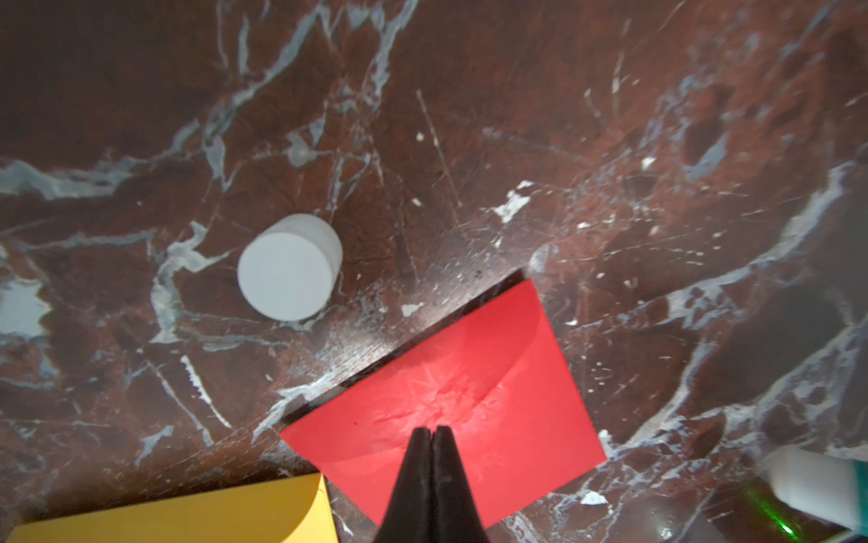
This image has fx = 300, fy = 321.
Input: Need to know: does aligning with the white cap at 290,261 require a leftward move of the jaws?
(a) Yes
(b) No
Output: a
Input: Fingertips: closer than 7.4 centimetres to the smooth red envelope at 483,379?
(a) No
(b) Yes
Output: b
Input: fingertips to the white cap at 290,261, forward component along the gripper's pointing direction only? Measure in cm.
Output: 0.9 centimetres.
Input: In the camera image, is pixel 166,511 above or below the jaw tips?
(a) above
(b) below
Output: b
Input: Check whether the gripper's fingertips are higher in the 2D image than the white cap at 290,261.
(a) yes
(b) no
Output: b
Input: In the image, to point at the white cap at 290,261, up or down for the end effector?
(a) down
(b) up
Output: b
